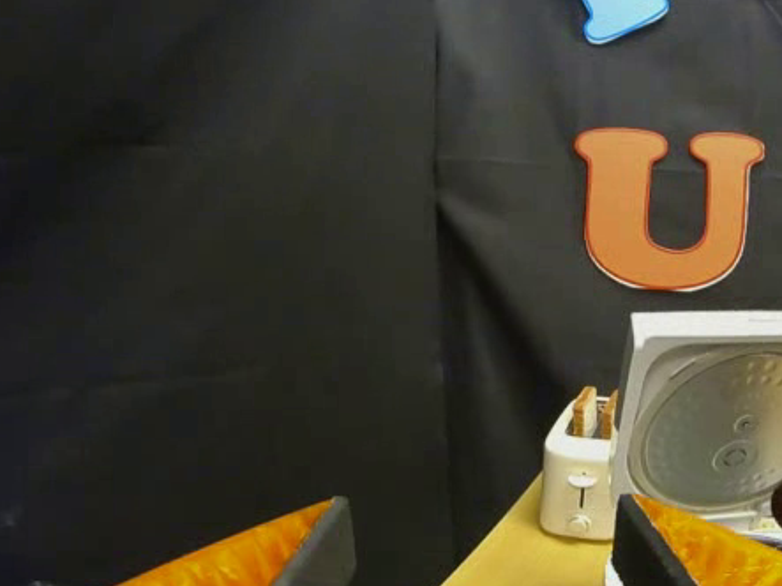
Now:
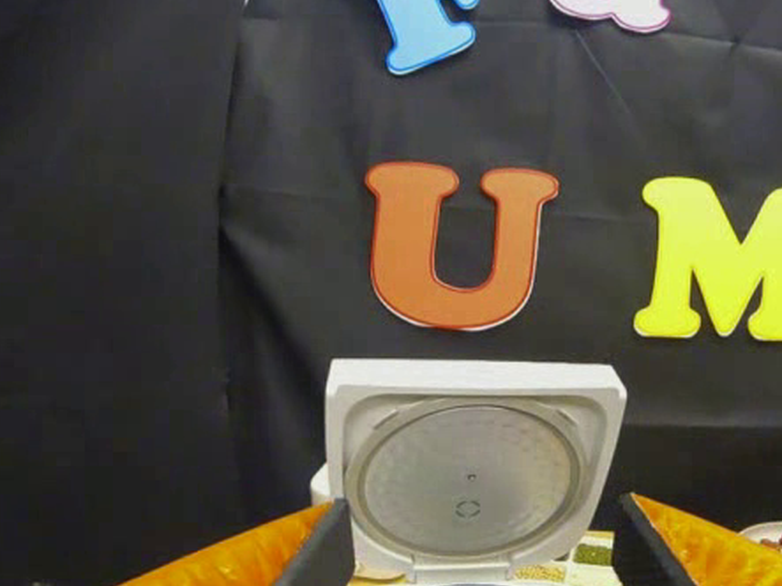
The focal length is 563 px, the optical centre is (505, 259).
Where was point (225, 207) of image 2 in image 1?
[438, 177]
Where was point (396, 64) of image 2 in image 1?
[594, 34]
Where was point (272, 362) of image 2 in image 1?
[484, 330]
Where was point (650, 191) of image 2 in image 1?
out of view
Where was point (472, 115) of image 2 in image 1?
[673, 82]
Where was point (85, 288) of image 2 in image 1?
[303, 259]
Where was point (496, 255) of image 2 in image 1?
[708, 216]
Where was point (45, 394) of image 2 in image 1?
[259, 365]
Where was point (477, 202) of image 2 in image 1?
[687, 165]
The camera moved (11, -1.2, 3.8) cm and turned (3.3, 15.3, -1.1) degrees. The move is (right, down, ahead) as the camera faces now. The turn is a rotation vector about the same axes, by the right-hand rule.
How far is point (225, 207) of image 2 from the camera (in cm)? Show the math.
Match in image 1: (438, 177)
Lens distortion: too large to triangulate
Depth by eye ~ 91.5 cm
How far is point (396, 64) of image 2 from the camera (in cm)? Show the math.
Match in image 1: (594, 34)
Lens distortion: too large to triangulate
Depth by eye ~ 94.7 cm
